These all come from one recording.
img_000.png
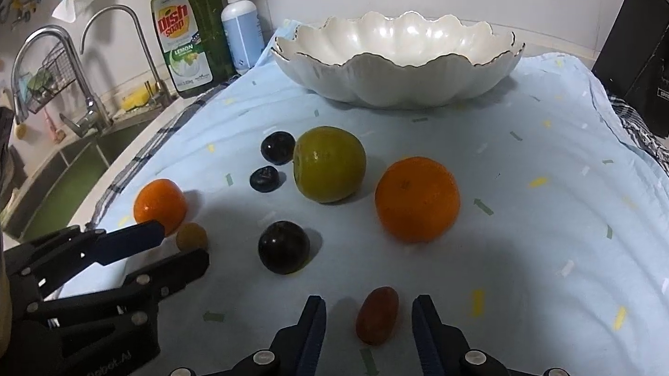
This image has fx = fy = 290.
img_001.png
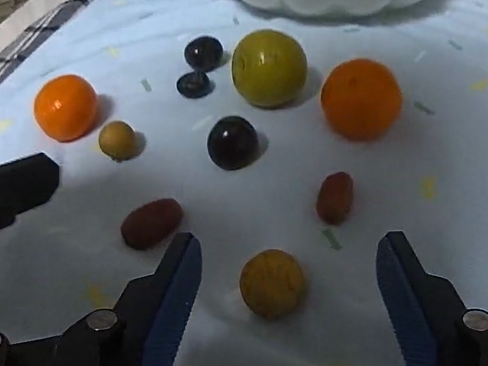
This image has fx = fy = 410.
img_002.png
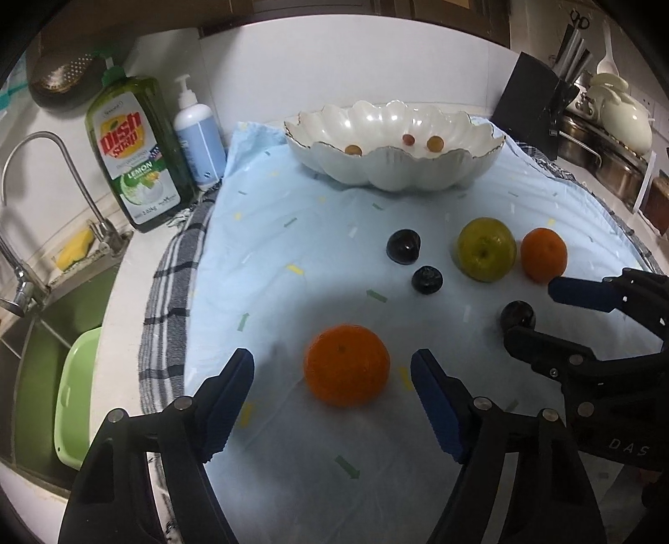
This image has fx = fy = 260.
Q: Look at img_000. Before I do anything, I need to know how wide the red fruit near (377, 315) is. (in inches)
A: approximately 0.7 in
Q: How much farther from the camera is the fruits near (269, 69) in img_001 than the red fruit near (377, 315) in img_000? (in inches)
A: 4.5 in
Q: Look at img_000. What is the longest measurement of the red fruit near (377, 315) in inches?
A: approximately 1.1 in
